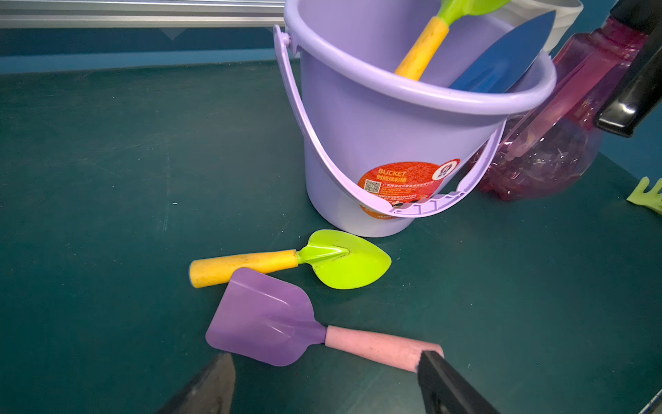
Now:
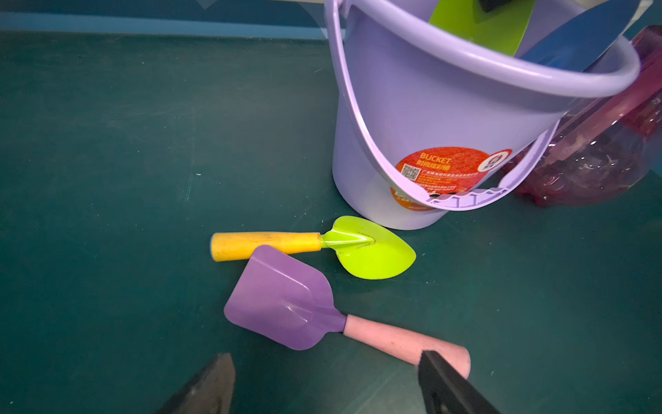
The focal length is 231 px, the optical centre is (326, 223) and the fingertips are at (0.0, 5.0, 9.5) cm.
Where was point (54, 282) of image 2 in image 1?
[33, 327]
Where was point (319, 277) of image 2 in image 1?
[298, 293]
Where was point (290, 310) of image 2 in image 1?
[272, 328]
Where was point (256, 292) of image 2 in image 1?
[237, 314]
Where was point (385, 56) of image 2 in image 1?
[334, 88]
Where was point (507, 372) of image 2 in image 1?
[482, 363]
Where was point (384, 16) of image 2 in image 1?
[325, 56]
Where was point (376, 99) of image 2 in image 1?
[331, 124]
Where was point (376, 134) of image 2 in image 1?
[336, 155]
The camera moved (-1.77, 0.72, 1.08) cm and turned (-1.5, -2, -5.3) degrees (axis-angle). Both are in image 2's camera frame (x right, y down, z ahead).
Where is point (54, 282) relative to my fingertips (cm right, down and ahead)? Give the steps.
In image 1: (33, 327)
Lens distortion: small
Without the rotation = (33, 327) rotated by (1.5, 2, 5.3) degrees = (48, 290)
Parallax in y = 290 - 282 = 8 px, too small to triangulate
Depth ≈ 19.0 cm
Right of the camera ≈ -22.5 cm
Down from the camera ≈ 4.4 cm
From the fingertips = (right, down, depth) - fingertips = (-22.5, 4.4, 19.0) - (0.0, 5.0, 9.5) = (-22.5, -0.6, 9.5) cm
Between the fingers? no
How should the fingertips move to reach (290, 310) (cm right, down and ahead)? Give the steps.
In image 1: (272, 328)
Lens distortion: small
Without the rotation = (272, 328) rotated by (1.5, 2, 5.3) degrees = (272, 315)
Parallax in x = 272 - 290 = -18 px
Pixels from centre = 272 - 326 = -54 px
Depth = (focal length × move right - pixels from centre × move ahead) / parallax = (231 × (-1.77) - (-54) × 1.08) / (-18) = (-408.87 - (-58.32)) / (-18) = -350.55 / (-18) = 19.5 cm
Right of the camera ≈ -3.0 cm
Down from the camera ≈ 6.8 cm
From the fingertips = (right, down, depth) - fingertips = (-3.0, 6.8, 19.5) - (0.0, 5.0, 9.5) = (-3.0, 1.8, 10.0) cm
Between the fingers? no
